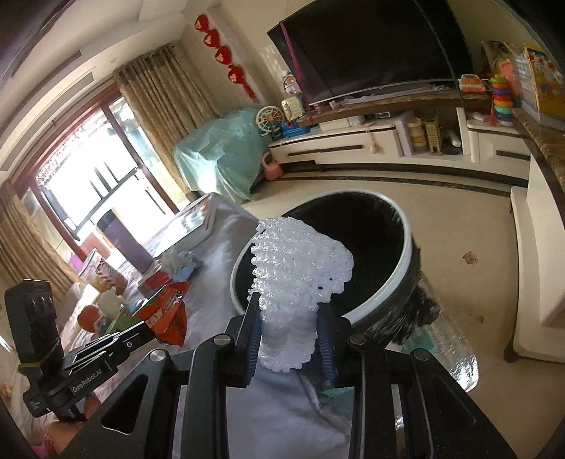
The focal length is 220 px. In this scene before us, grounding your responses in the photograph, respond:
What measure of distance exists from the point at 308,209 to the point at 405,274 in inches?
6.22

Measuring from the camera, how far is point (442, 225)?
2.240 feet

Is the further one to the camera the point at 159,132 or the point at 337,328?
the point at 159,132

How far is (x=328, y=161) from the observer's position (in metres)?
1.36

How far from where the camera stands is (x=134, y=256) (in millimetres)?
454

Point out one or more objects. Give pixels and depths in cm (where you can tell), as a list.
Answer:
- black bag (374,247)
- white foam fruit net (300,268)
- wrapper (167,310): 16.8 cm

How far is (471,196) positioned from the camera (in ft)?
2.24

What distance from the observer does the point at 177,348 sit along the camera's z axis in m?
0.22

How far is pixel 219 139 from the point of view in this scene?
65.30 inches

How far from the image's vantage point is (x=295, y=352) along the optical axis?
0.381ft

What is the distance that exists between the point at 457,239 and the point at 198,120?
8.173 ft

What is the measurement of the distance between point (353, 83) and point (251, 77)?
95.3 centimetres

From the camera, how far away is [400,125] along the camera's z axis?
0.86 m

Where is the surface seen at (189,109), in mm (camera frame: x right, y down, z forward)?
(-1067, -1457, 1876)

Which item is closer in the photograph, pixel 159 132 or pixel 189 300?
pixel 189 300

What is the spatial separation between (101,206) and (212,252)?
3275mm

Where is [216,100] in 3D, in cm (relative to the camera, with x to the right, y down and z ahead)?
(-78.3, -159.2, 194.5)

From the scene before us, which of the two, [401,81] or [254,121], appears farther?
[254,121]
